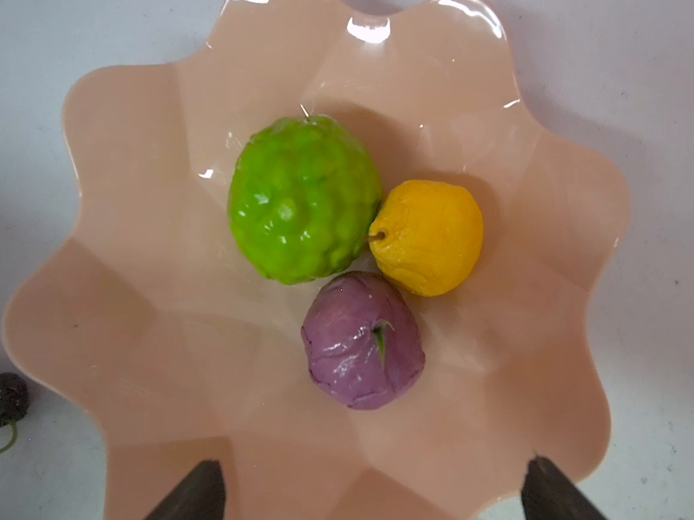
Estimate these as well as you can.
the fruit bowl at pixel column 148, row 322 distance along gripper axis = 10.2 cm
the purple ball at pixel column 359, row 327 distance along gripper axis = 7.5 cm
the purple ball at pixel column 359, row 327 lateral position vs fingertips = left 0.5 cm
the fruit bowl at pixel column 148, row 322 left or right of hand = left
